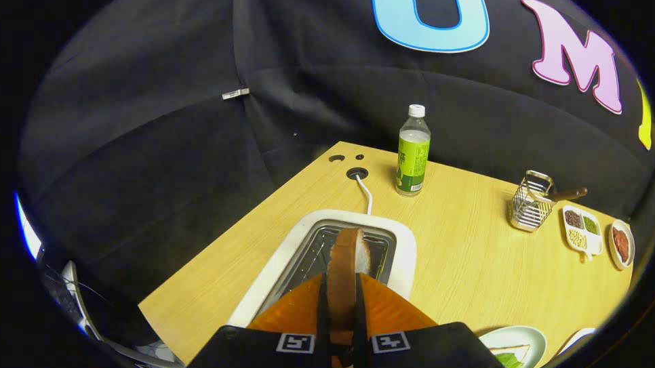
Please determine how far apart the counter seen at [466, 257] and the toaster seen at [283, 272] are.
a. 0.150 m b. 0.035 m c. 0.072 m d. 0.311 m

d

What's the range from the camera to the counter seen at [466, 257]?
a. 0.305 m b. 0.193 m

a

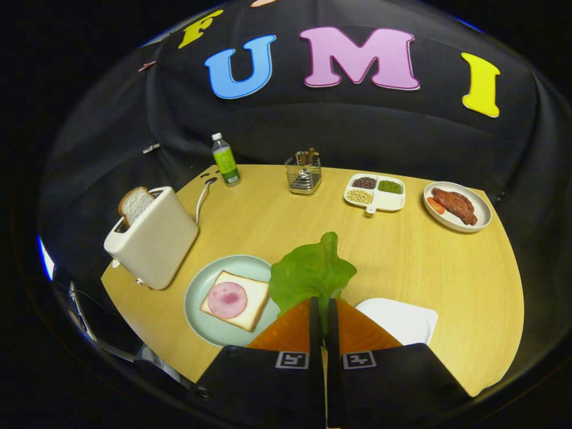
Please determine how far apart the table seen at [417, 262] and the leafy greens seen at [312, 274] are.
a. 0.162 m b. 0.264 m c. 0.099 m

b

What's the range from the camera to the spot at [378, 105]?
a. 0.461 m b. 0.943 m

a

